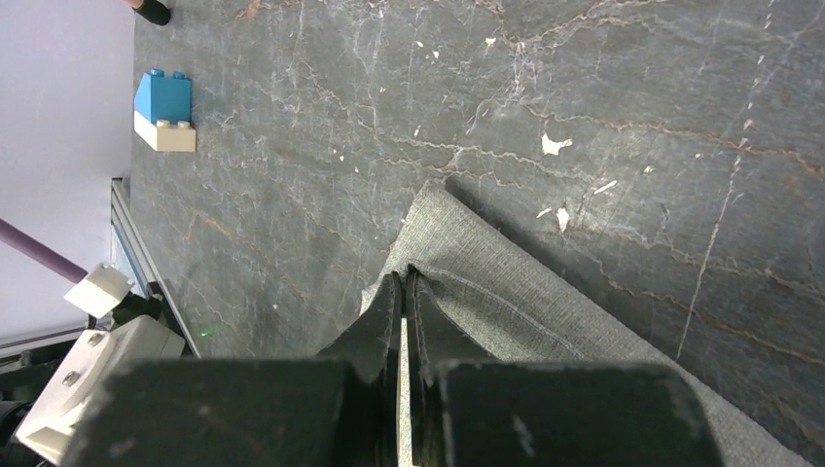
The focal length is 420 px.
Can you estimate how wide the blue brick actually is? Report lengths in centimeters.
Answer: 4.9
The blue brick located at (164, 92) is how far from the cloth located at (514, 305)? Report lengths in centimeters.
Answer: 34.8
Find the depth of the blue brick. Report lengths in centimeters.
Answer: 35.1
